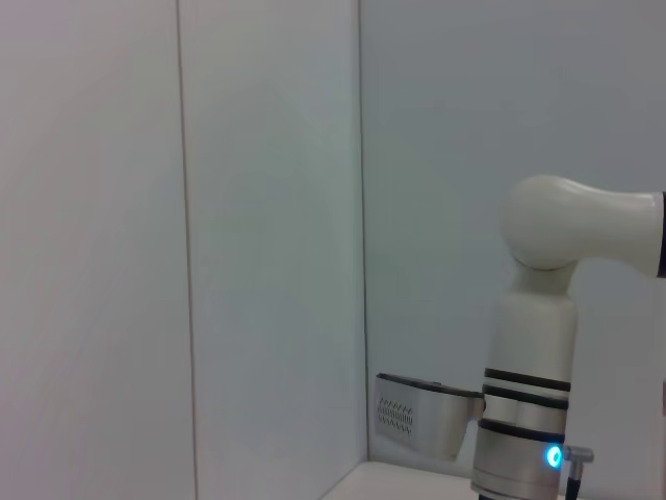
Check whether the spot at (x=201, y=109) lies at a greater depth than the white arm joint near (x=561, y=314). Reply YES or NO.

YES

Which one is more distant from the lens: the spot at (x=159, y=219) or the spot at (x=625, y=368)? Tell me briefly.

The more distant is the spot at (x=625, y=368).

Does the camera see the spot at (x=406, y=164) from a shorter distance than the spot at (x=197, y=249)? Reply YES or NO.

NO

